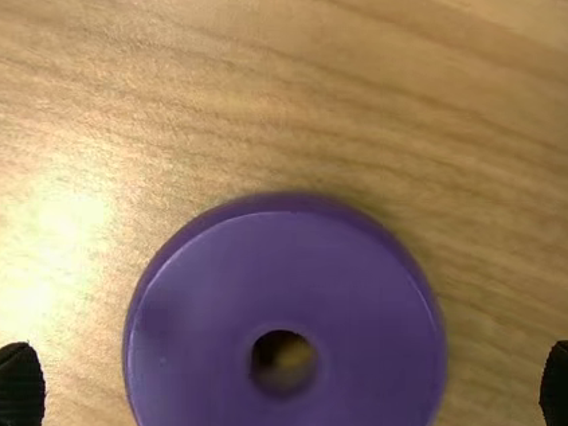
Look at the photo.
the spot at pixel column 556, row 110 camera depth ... 13 cm.
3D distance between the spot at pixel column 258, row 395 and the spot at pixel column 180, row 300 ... 3 cm.
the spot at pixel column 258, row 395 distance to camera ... 12 cm.
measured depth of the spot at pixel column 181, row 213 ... 14 cm.
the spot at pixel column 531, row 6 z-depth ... 13 cm.
